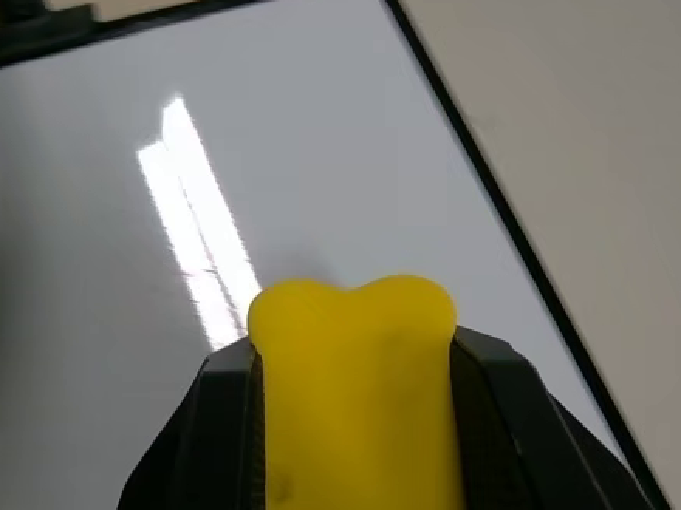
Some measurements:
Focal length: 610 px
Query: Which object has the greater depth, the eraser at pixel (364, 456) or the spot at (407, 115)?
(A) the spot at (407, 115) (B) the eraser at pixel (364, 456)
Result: (A) the spot at (407, 115)
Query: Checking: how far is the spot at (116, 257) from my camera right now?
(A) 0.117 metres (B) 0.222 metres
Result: (A) 0.117 metres
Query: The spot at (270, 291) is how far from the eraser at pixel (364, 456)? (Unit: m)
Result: 0.029 metres
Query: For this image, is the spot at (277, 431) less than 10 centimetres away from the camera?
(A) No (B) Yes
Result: (B) Yes
